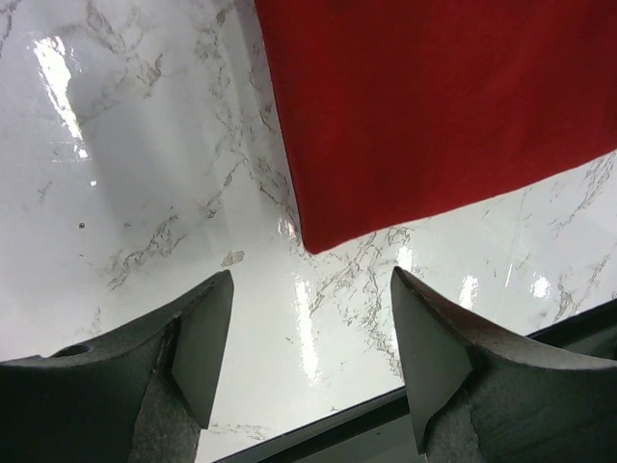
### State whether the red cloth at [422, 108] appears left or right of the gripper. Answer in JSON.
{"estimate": "right"}

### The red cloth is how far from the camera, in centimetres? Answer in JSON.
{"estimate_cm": 14.7}

